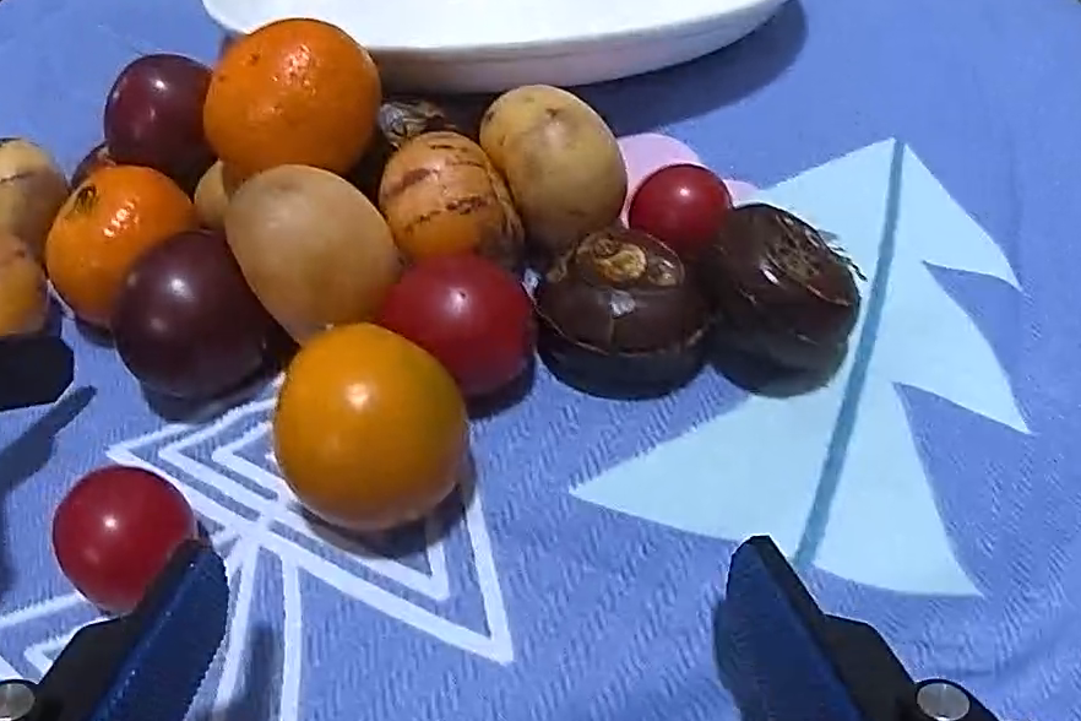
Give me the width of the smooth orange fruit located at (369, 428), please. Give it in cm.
3.6
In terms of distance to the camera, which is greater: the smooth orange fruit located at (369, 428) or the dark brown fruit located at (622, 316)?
dark brown fruit
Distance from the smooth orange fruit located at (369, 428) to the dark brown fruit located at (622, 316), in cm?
6.0
